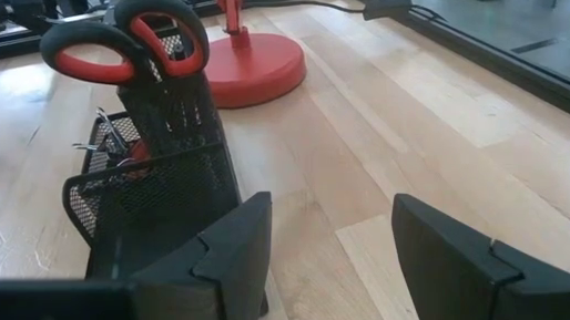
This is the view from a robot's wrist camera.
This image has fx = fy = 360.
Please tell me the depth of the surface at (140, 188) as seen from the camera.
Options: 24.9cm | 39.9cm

24.9cm

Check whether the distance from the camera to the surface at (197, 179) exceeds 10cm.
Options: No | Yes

Yes

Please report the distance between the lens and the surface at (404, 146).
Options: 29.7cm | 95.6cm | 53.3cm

29.7cm

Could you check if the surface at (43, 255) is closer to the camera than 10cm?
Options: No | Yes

No

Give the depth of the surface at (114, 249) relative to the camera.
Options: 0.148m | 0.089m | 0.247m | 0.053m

0.247m

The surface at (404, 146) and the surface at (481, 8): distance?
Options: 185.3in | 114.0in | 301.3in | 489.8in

114.0in

